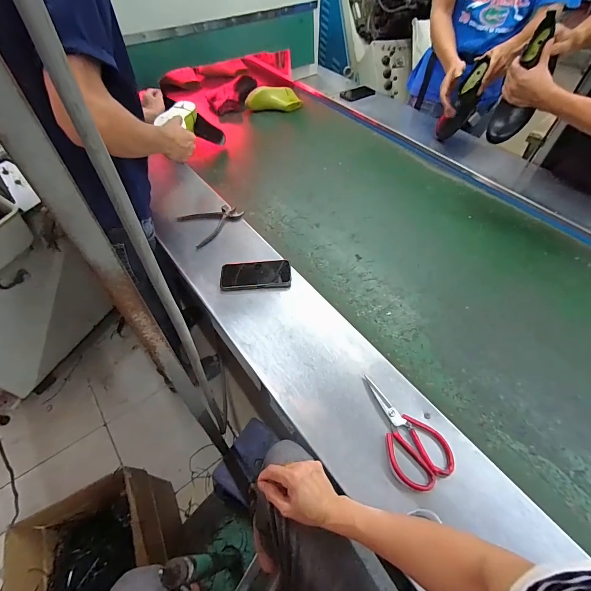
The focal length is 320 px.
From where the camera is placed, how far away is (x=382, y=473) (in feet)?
1.77

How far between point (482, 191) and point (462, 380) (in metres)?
0.71

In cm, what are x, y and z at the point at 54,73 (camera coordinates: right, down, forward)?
(-17.1, -15.8, 22.7)

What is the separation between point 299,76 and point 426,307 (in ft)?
4.46

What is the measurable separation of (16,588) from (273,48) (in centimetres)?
195.0

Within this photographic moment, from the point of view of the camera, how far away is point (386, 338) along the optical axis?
0.72 meters

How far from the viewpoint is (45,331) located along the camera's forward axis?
127.6 cm

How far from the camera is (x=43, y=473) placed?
1.20 meters

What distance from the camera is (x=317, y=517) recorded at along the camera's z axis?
1.501ft

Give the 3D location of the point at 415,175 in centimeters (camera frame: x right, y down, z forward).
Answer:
(42.3, -42.3, 112.4)

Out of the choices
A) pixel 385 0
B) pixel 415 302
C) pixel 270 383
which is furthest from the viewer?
pixel 385 0

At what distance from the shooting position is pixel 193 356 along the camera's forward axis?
0.56 m

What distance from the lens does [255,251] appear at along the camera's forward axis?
84.5 cm

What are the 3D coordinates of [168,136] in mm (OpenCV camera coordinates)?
(-285, -359, 718)

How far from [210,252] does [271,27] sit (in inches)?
43.35

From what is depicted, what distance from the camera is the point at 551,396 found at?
650 mm

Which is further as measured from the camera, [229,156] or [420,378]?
[229,156]

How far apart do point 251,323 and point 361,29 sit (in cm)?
201.1

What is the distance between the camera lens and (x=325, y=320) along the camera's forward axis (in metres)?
0.72

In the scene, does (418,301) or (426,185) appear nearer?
(418,301)

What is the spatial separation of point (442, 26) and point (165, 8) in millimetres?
965

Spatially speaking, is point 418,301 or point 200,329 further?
point 200,329

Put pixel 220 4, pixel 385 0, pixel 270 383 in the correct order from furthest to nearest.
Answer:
pixel 385 0
pixel 220 4
pixel 270 383
